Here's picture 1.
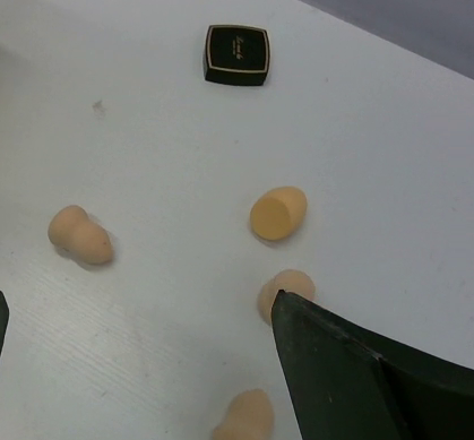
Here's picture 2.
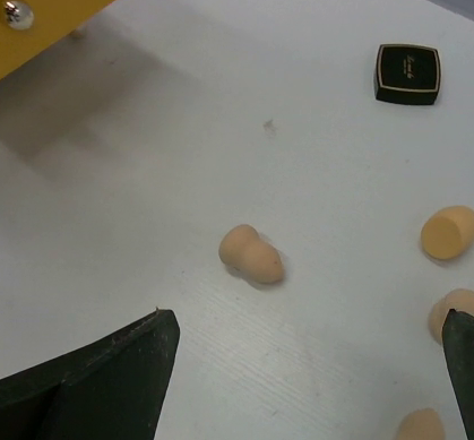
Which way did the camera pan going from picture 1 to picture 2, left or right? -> Left.
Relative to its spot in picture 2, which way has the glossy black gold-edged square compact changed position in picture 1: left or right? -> Left.
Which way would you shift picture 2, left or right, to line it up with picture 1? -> Left.
